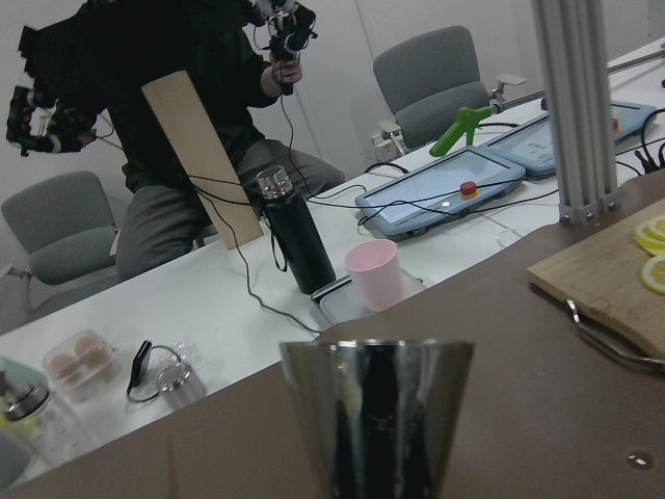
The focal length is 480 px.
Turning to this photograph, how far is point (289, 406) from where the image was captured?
39.4 cm

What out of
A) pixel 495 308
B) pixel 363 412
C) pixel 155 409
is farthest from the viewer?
pixel 155 409

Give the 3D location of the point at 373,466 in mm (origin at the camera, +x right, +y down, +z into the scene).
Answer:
(14, 76, 173)

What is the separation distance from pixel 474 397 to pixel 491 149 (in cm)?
63.7

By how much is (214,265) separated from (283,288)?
0.591ft

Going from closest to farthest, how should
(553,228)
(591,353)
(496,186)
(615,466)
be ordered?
(615,466) < (591,353) < (553,228) < (496,186)

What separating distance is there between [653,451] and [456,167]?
0.64 meters

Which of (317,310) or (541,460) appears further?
(317,310)

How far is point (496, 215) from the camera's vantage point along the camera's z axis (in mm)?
801

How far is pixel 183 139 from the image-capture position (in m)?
0.95

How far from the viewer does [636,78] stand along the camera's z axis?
1061 millimetres

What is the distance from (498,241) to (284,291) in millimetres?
352

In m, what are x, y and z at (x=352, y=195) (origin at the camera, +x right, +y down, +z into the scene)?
(0.040, -0.115, 0.981)

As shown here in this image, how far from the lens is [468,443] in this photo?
0.35 m

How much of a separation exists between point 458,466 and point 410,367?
0.21 meters

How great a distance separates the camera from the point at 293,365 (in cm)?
17.4

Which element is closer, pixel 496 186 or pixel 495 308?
pixel 495 308

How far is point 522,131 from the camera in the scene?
948 mm

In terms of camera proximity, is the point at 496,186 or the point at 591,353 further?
the point at 496,186

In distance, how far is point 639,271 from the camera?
0.48 metres

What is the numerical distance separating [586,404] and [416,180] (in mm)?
593

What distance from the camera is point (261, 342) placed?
71.1cm

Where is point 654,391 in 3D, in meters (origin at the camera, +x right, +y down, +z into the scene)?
(0.248, 0.108, 0.372)
